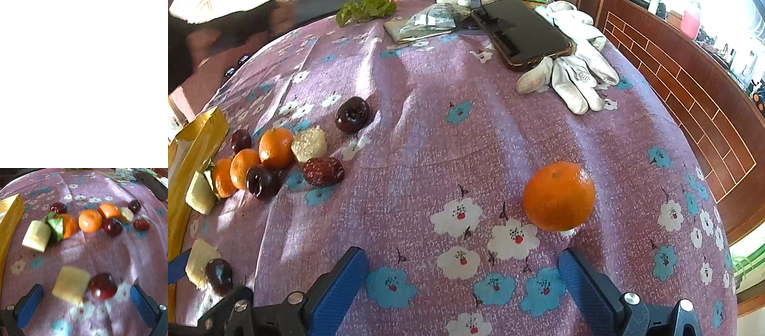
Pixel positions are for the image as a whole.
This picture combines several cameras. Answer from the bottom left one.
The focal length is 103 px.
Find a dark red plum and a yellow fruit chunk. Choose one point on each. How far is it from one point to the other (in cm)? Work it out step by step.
Dark red plum: at (102, 286), depth ≈ 9.2 cm
Yellow fruit chunk: at (71, 283), depth ≈ 8.8 cm
Offset across the image ≈ 2.9 cm
Depth offset = 9.2 − 8.8 = 0.4 cm
Distance = √(offset across the image² + depth offset²) = √(2.9² + 0.4²) = 2.9 cm
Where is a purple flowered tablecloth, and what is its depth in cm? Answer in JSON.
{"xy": [104, 249], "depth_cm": 13.4}
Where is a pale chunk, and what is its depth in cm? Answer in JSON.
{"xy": [36, 236], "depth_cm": 10.6}
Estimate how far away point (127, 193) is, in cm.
19.8
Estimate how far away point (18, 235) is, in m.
0.149
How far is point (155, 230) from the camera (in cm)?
15.4
